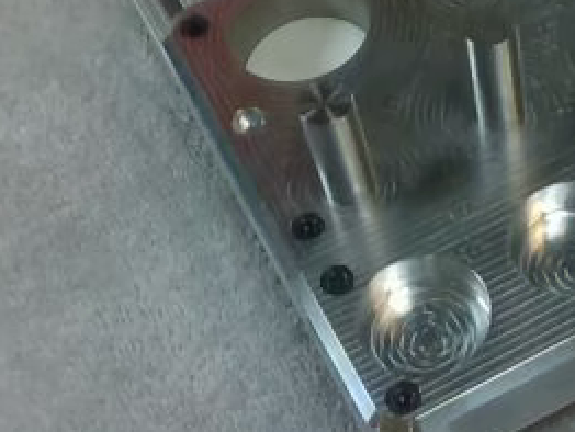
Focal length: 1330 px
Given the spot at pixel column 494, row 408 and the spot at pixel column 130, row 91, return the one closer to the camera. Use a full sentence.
Of the spot at pixel column 494, row 408 and the spot at pixel column 130, row 91, the lower depth value goes to the spot at pixel column 494, row 408.

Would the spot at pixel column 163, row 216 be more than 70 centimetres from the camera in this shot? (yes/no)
No.

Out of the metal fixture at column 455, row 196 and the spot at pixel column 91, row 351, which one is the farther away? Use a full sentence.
In this photo, of the metal fixture at column 455, row 196 and the spot at pixel column 91, row 351, the more distant one is the spot at pixel column 91, row 351.

